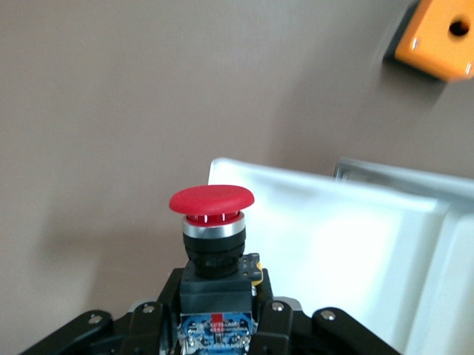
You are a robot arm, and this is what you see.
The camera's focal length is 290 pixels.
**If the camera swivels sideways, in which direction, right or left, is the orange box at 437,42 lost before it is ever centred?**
left

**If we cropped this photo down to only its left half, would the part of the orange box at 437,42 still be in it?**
no

